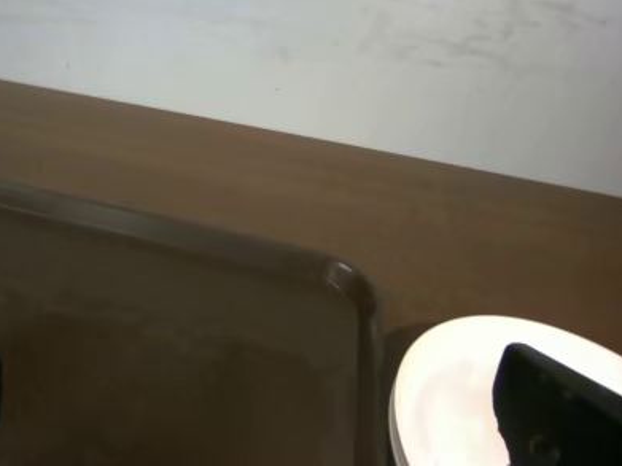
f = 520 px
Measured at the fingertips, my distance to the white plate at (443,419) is 9.3 in.
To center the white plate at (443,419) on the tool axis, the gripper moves 4.2 in to the right and 6.6 in down.
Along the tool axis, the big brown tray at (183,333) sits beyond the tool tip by 7.2 in.
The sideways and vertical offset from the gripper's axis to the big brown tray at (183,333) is 1.6 in to the left and 6.0 in down.
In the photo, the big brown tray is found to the left of the gripper.
